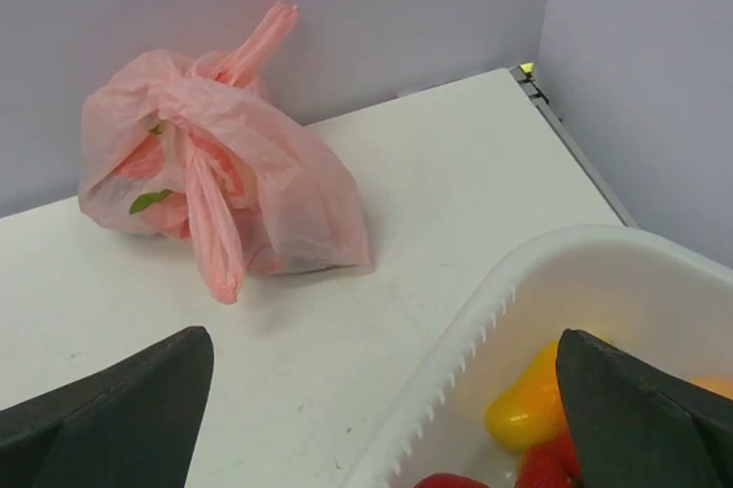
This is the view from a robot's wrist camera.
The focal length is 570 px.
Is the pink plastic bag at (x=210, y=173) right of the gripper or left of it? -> Easy: left.
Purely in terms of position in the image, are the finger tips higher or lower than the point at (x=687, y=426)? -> In the image, the finger tips appear higher than the point at (x=687, y=426).
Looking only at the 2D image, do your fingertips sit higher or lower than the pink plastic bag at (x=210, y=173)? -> In the 2D image, the fingertips appear lower than the pink plastic bag at (x=210, y=173).
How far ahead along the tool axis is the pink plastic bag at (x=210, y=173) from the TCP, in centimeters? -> That'd be 28.1 cm.
